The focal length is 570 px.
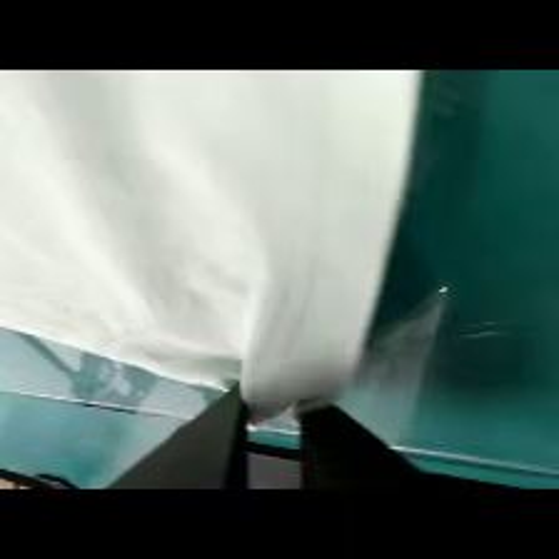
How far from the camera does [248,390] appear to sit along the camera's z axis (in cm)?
16.2

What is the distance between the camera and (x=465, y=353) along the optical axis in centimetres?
15.4

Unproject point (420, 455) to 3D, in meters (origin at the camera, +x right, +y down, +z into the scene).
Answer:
(0.067, 0.055, 0.215)

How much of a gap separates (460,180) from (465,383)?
0.08 m

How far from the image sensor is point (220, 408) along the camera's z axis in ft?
0.47

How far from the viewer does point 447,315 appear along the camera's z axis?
0.470 feet

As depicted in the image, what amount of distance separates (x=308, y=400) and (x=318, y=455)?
0.02 metres

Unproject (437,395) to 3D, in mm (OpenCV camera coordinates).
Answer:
(60, 26, 176)

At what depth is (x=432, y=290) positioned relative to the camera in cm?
13.7

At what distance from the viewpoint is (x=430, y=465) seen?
22.0 cm

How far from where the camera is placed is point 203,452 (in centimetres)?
11.8

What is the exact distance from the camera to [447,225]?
12.0 centimetres

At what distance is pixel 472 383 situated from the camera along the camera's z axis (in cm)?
16.5

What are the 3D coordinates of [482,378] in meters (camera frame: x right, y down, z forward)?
(0.068, 0.019, 0.162)
